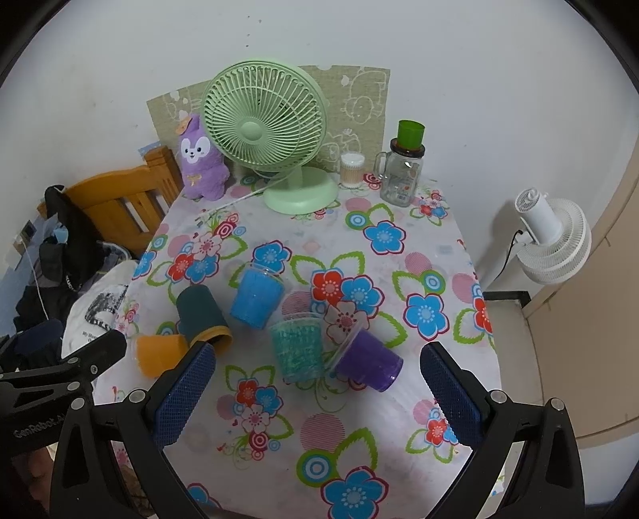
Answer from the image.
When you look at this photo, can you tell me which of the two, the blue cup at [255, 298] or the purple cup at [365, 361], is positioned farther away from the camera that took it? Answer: blue cup
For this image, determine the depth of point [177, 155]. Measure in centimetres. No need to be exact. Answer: 56
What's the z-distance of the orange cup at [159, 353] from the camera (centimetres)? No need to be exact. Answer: 29
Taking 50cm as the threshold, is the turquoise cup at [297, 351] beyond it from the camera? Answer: no
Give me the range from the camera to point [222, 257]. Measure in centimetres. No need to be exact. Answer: 45
